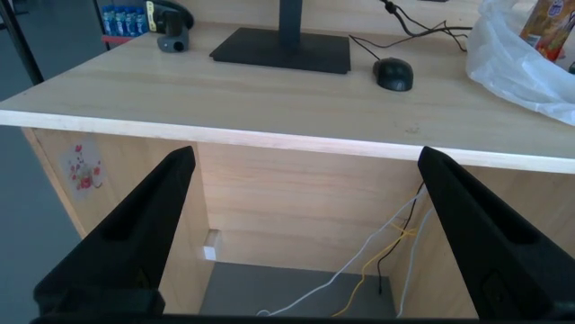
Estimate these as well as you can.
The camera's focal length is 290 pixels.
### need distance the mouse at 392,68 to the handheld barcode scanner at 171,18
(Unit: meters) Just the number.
0.382

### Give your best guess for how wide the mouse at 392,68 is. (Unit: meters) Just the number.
0.053

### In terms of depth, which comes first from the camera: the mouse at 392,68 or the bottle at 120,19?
mouse

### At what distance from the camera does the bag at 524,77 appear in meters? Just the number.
0.370

